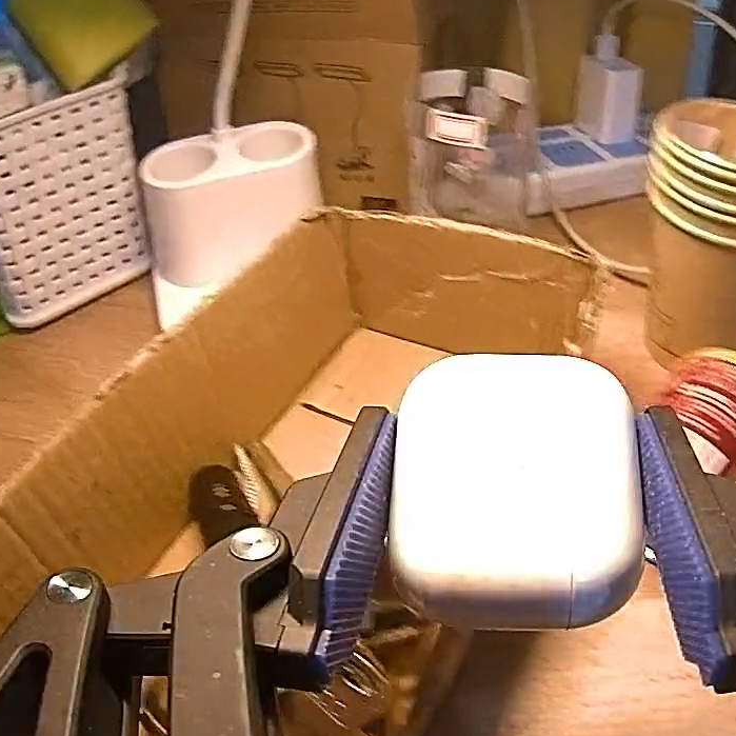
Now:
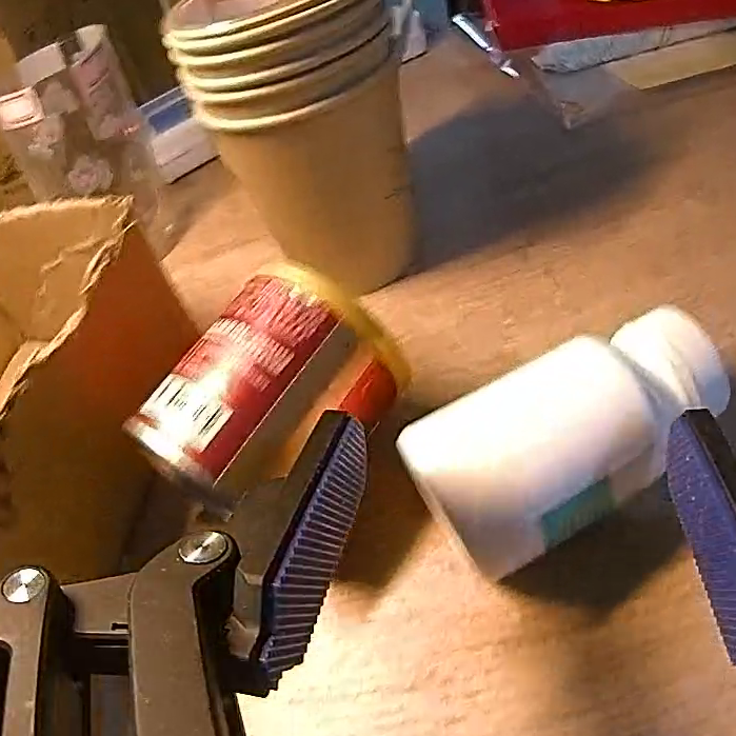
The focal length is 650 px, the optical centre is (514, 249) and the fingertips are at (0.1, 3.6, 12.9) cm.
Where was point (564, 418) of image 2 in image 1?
out of view
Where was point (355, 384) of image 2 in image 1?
out of view
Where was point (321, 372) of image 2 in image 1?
out of view
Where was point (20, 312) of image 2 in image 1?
[374, 302]
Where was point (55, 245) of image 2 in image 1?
[474, 264]
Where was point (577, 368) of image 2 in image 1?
out of view
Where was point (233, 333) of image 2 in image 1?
[712, 397]
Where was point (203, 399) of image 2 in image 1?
[701, 441]
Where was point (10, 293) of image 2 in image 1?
[373, 283]
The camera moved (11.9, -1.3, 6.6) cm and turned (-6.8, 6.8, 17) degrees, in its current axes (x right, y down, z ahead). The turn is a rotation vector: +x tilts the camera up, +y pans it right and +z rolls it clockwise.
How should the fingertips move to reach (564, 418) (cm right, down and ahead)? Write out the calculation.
In image 1: out of view, so can't triangulate
Estimated depth ≈ 13.8 cm
Right of the camera = (x − centre x) × depth / focal length = (564 − 514) × 13.8 / 650 = 1.1 cm
Down from the camera = (y − centre y) × depth / focal length = (418 − 249) × 13.8 / 650 = 3.6 cm
Offset = (right, down, depth) − fingertips = (1.1, 3.6, 13.8) − (0.1, 3.6, 12.9) = (1.0, 0.0, 0.9) cm
Would the fingertips close on that exact spot? maybe
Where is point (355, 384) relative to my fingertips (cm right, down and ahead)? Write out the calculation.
In image 1: out of view, so can't triangulate
Estimated depth ≈ 15.6 cm
Right of the camera ≈ -4.0 cm
Down from the camera ≈ 3.4 cm
Offset = (right, down, depth) − fingertips = (-4.0, 3.4, 15.6) − (0.1, 3.6, 12.9) = (-4.1, -0.2, 2.7) cm
Would the fingertips close on that exact spot? no
